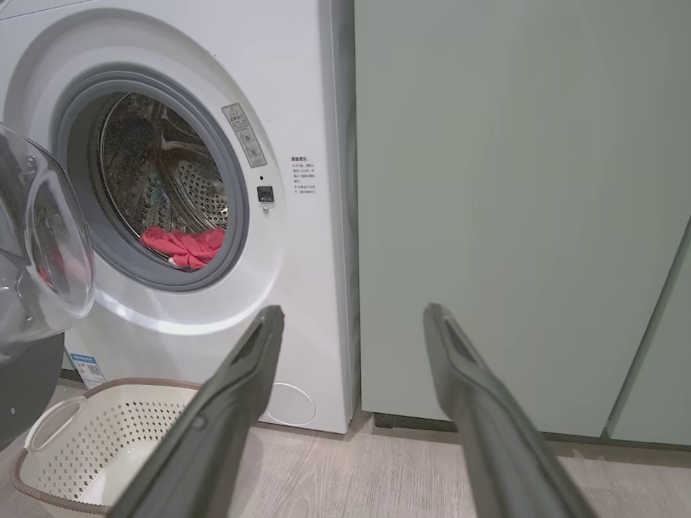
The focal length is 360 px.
Given 500mm, is the basket @ (106, 432) nearer the camera than that? (yes/no)
Answer: no
The clothes @ (185, 245) from the basket @ (106, 432), distance in mm? Leave out the unit.
Answer: 400
Out of the clothes @ (185, 245) and pixel (209, 451), which is closer in?
Answer: pixel (209, 451)
How far is pixel (622, 166) from pixel (126, 310) in mm? Leave out the unit.
Answer: 835
Estimate depth: pixel (126, 310). [mm] Leave out the unit.
Answer: 681
